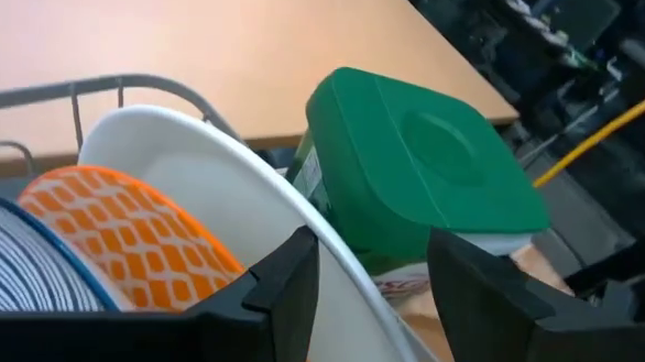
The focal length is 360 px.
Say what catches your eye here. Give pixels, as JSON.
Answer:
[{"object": "striped plate", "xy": [21, 273]}, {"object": "white plate", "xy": [219, 169]}, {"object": "orange plate", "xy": [120, 240]}]

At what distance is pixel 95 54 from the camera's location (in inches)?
15.65

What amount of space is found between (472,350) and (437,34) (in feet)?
3.445

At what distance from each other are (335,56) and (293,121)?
8.89 inches

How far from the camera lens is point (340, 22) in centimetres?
73.6

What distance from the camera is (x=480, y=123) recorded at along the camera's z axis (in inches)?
10.70

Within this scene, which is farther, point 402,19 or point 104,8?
point 402,19

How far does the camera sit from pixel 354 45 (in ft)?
2.299

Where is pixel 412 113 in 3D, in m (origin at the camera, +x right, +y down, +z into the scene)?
(0.059, -0.044, 0.234)

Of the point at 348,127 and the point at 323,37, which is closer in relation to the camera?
the point at 348,127

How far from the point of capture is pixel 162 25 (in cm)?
47.9

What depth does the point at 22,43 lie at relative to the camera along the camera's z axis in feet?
1.187

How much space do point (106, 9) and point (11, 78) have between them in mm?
168

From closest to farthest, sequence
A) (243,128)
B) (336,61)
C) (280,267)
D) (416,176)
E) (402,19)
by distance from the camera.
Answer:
1. (280,267)
2. (416,176)
3. (243,128)
4. (336,61)
5. (402,19)

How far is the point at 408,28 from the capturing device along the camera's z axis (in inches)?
35.57

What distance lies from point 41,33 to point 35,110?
11.5cm

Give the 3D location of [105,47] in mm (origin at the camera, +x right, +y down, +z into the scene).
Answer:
(-248, -152, 410)

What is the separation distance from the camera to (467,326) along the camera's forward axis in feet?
0.251
